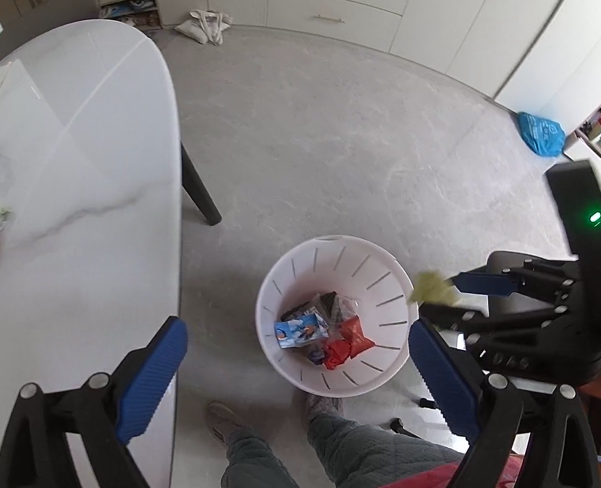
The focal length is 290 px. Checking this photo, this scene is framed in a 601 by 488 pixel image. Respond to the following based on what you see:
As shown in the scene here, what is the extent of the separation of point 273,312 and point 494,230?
117.0 centimetres

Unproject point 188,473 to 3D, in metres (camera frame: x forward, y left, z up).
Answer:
(0.688, 0.388, -0.796)

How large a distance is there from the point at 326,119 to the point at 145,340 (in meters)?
1.253

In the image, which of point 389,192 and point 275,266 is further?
point 389,192

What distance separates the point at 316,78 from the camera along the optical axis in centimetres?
132.0

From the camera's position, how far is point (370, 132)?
1.220 metres

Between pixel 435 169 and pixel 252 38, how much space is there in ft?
4.373

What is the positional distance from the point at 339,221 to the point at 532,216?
116.8 centimetres

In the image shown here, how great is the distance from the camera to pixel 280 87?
4.180 ft

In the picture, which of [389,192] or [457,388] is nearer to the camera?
[457,388]

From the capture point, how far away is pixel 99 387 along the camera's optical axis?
6.1cm

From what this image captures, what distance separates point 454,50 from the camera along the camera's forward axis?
1.247 m

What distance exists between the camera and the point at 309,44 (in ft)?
4.699

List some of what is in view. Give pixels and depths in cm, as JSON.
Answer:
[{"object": "blue carton", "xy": [300, 330], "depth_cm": 51.6}, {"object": "desk", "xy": [71, 223], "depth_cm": 19.3}]

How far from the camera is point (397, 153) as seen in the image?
119.7 centimetres

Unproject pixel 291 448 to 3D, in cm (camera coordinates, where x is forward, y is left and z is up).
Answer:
(76.9, 2.7, -68.0)

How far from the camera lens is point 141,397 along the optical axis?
6.9 cm

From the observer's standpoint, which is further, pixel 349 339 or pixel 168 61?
pixel 168 61
